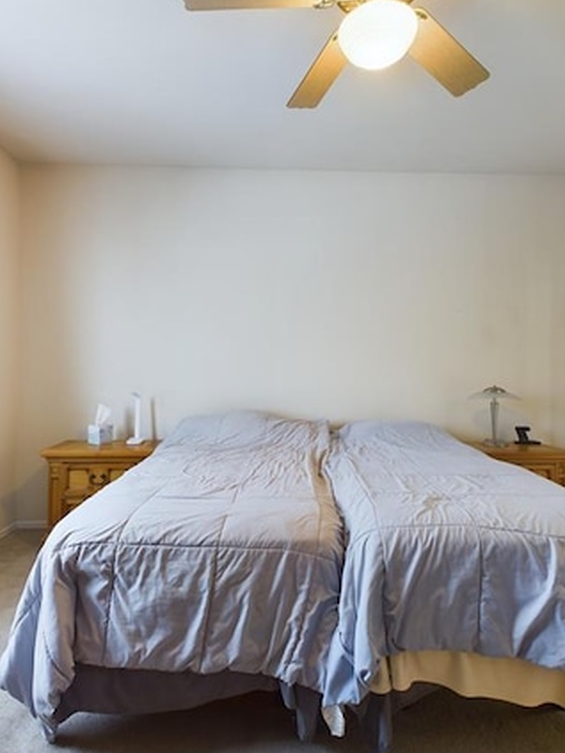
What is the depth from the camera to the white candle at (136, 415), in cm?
303.7
